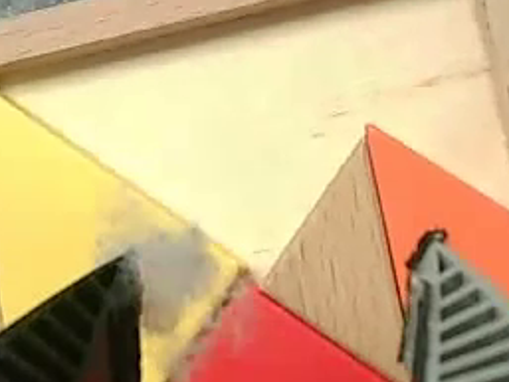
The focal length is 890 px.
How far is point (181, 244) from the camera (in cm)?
16.9
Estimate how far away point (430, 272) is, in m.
0.119
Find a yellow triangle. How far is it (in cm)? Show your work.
Pixel: (60, 212)
Opposite edges: (4, 324), (110, 171)
Span in the image = √((110 − 4)² + (324 − 171)²) = 186 px
Physical span ≈ 3.7 cm
Depth = focal length × physical span / span in the image = 890 × 3.7 / 186 = 17.7 cm
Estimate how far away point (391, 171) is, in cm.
16.7
